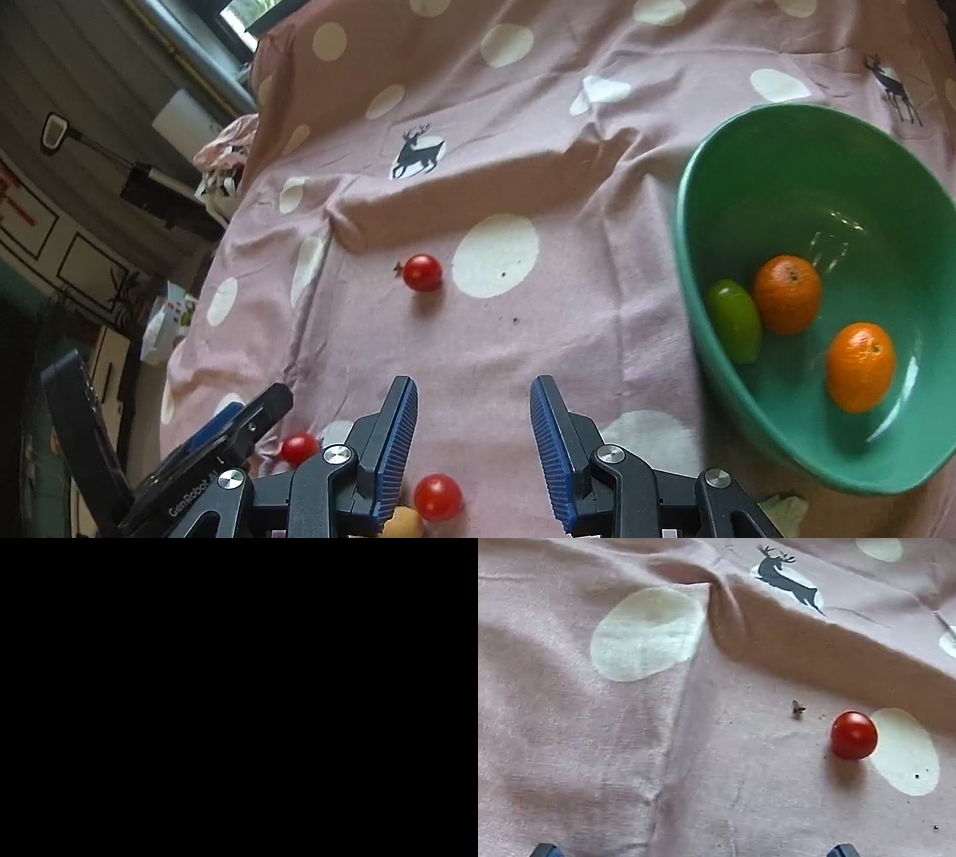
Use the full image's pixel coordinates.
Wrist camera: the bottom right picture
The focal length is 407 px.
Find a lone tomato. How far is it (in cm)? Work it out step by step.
Pixel: (854, 734)
Opposite edges: (852, 761), (855, 711)
Apparent span = sqrt((855 - 852)^2 + (761 - 711)^2) = 50 px
Real span ≈ 2.9 cm
Distance = focal length * real span / apparent span = 407 * 2.9 / 50 = 23.6 cm
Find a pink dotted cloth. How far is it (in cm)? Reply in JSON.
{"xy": [501, 695], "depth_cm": 19.0}
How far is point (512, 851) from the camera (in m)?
0.142
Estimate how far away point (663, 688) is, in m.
0.185
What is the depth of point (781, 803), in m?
0.203
